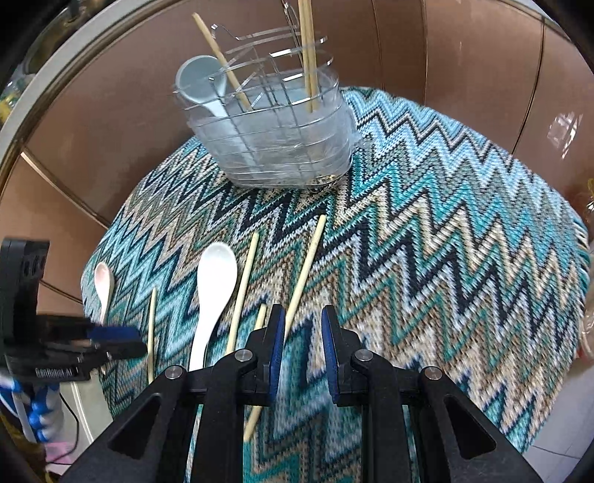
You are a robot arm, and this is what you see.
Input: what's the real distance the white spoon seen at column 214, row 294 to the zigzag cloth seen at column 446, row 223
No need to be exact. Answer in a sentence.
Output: The white spoon seen at column 214, row 294 and the zigzag cloth seen at column 446, row 223 are 206 millimetres apart.
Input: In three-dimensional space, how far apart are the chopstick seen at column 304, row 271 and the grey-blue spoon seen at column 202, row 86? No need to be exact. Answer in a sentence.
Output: Measured in 3D, the distance from the chopstick seen at column 304, row 271 to the grey-blue spoon seen at column 202, row 86 is 200 millimetres.
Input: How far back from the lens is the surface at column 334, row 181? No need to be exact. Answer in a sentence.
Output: Along the camera's viewing axis, the surface at column 334, row 181 is 213 millimetres out.
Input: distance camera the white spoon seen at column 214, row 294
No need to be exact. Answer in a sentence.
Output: From where the picture was taken, the white spoon seen at column 214, row 294 is about 181 millimetres away.
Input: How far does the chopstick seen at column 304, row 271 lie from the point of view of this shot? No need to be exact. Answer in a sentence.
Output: The camera is separated from the chopstick seen at column 304, row 271 by 176 millimetres.
